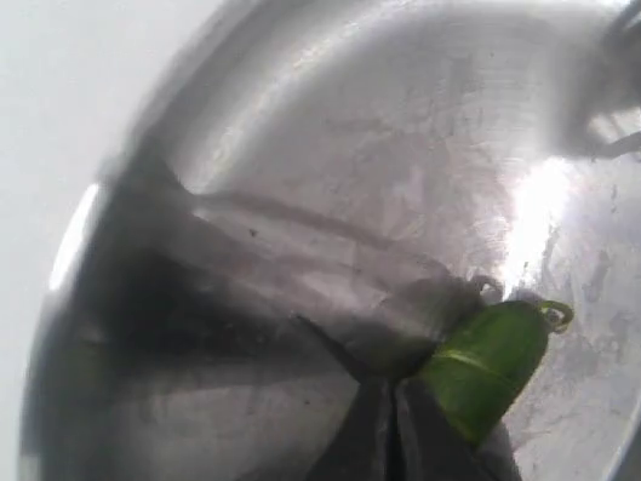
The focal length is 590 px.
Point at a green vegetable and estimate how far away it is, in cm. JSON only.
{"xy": [487, 359], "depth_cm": 16.4}
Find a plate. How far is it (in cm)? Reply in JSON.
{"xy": [365, 145], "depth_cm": 14.9}
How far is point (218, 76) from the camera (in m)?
0.125
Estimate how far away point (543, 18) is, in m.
0.179
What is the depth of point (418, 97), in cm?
15.7
